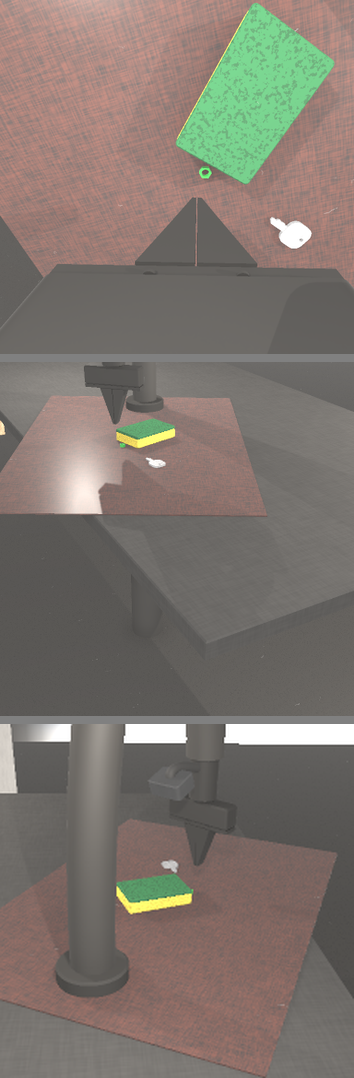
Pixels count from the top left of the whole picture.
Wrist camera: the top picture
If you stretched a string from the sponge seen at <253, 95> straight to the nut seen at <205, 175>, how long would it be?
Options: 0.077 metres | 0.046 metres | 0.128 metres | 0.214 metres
0.077 metres
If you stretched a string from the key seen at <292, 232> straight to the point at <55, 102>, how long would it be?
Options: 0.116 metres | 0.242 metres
0.242 metres
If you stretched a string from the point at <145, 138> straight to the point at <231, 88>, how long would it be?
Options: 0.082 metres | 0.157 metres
0.082 metres
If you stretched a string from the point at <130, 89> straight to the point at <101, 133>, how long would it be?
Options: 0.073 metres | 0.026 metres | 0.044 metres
0.044 metres
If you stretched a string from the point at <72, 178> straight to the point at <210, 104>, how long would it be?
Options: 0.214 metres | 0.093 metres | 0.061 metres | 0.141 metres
0.141 metres
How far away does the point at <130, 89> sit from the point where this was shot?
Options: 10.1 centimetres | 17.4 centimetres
17.4 centimetres
